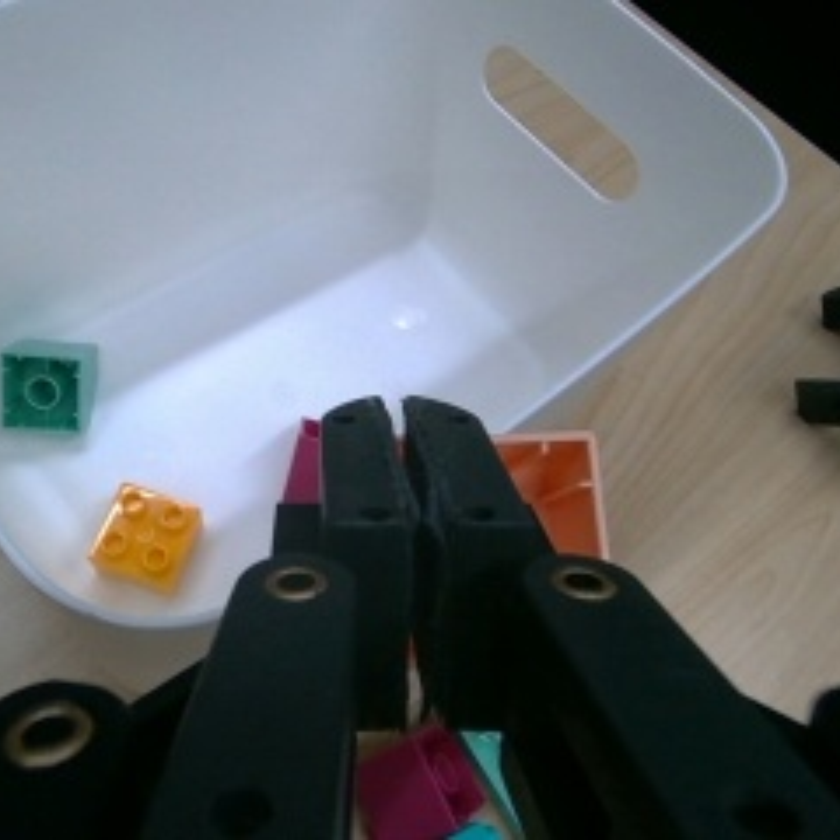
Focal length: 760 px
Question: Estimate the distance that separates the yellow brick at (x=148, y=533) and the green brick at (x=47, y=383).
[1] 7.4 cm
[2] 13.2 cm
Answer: 1

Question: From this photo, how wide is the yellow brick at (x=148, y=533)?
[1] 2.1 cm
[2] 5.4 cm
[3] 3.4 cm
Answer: 3

